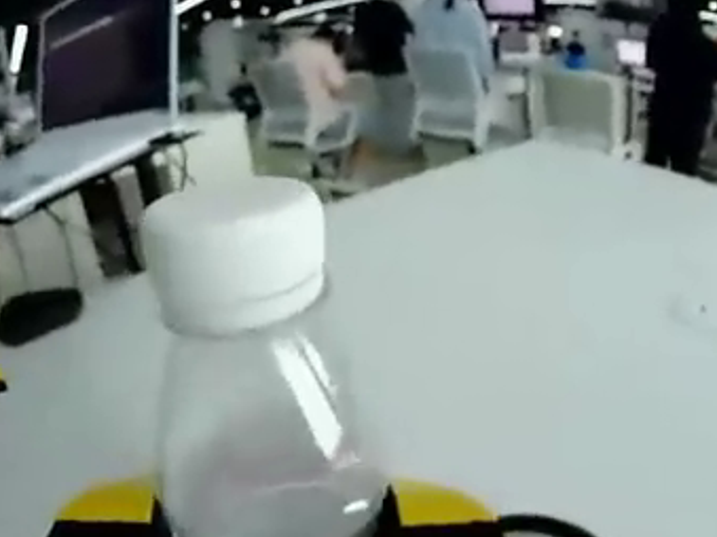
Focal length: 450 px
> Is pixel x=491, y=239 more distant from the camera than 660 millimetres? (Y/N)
N.
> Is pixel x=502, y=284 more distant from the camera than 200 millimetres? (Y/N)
Y.
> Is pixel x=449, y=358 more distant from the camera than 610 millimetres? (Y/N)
N.
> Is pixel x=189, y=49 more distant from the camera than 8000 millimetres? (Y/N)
N.
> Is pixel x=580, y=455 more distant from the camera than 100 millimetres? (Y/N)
Y.
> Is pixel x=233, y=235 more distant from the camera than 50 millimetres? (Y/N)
Y.
